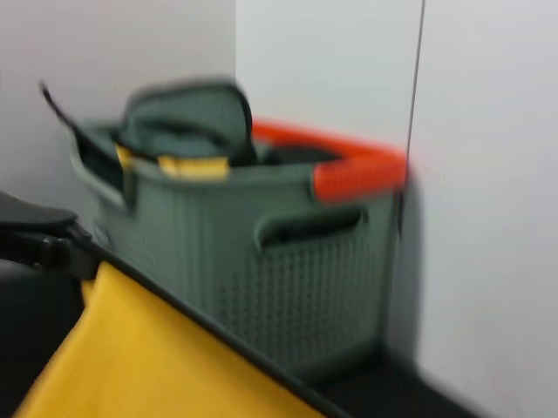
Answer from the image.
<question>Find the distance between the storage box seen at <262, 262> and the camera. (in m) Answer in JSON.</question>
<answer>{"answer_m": 0.428}</answer>
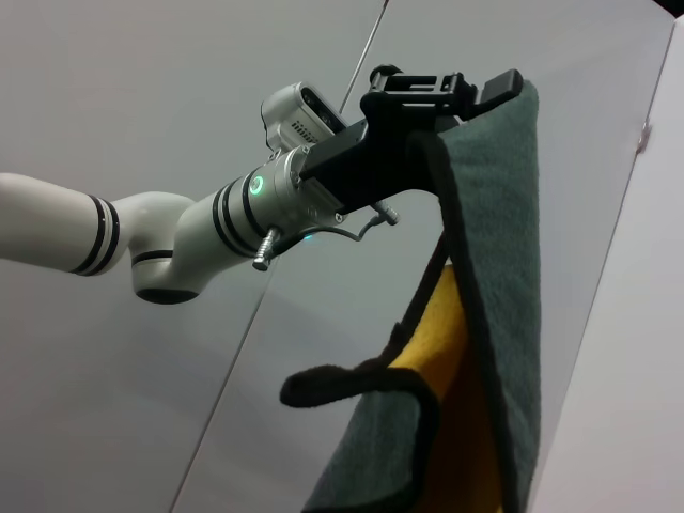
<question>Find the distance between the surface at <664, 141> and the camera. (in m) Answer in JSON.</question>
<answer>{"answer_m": 0.847}</answer>
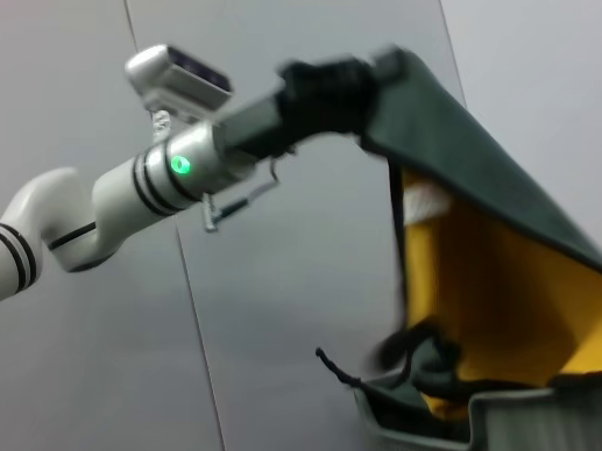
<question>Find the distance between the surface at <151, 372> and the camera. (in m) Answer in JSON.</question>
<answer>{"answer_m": 0.726}</answer>
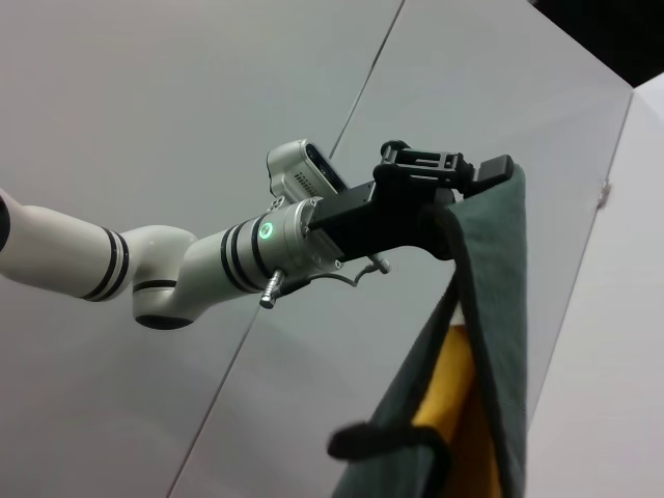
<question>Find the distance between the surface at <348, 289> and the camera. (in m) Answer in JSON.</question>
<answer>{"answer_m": 0.742}</answer>
